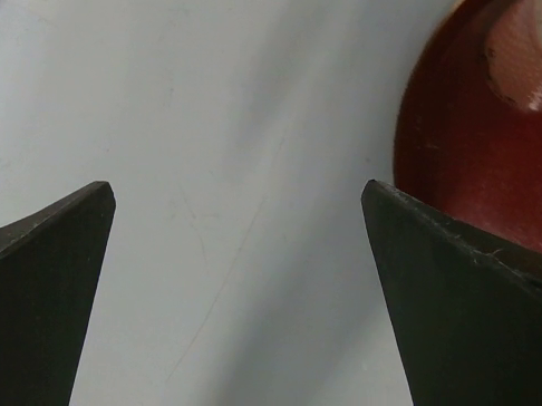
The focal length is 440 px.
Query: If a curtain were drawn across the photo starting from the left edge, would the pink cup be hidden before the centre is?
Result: no
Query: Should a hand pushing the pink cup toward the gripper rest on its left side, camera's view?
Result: no
